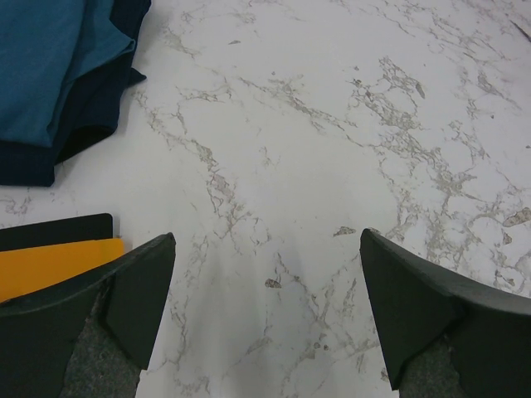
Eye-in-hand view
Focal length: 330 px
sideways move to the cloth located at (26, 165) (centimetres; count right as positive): -17.7
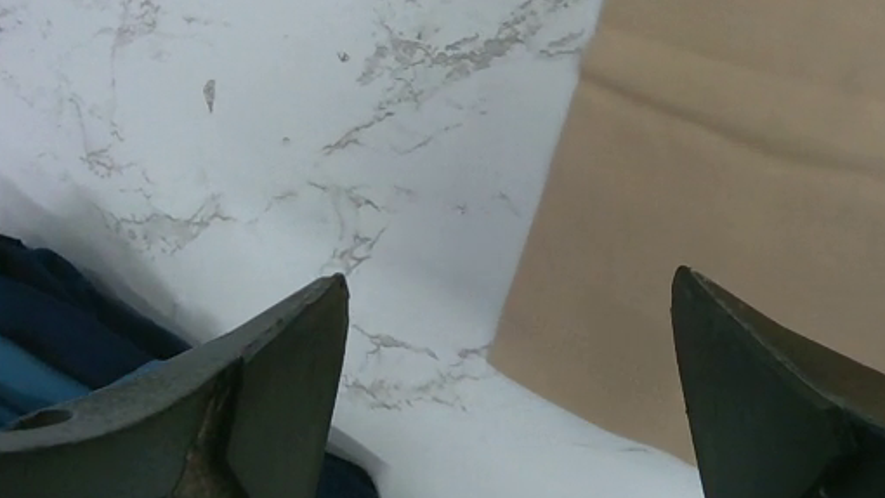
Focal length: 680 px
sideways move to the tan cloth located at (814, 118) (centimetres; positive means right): +7.6
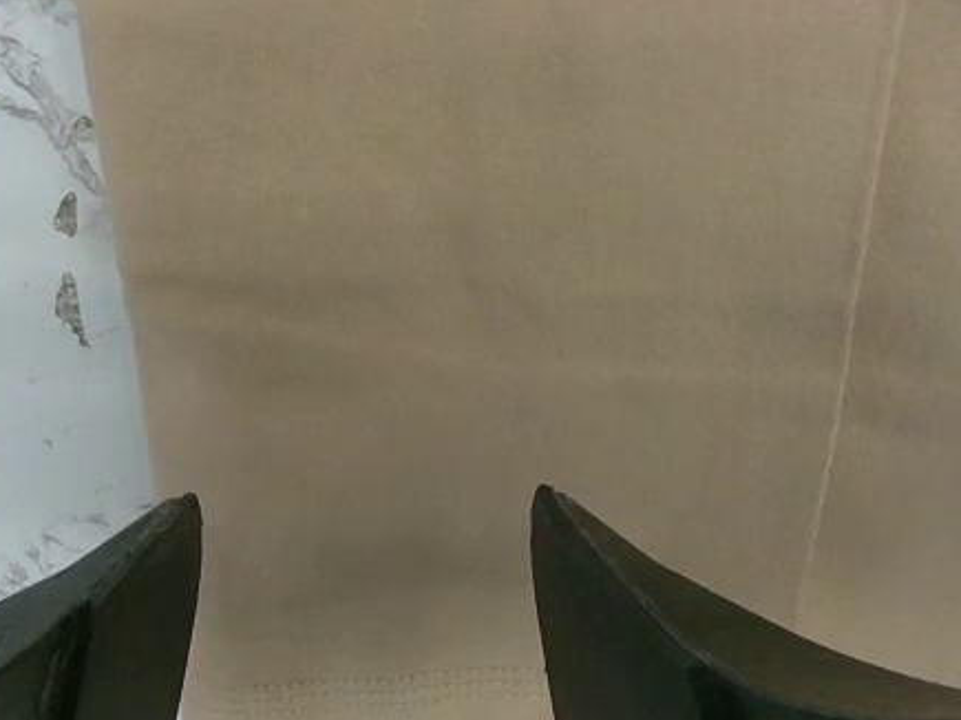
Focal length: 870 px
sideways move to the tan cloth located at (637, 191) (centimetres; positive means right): +4.8
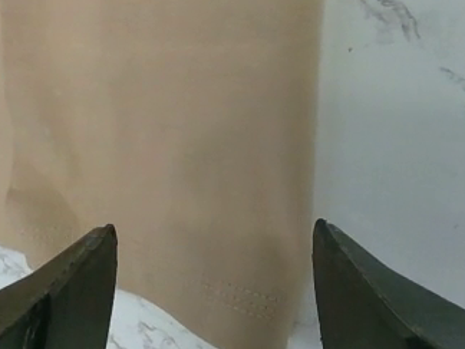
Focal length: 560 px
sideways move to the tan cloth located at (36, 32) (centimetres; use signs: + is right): -7.0
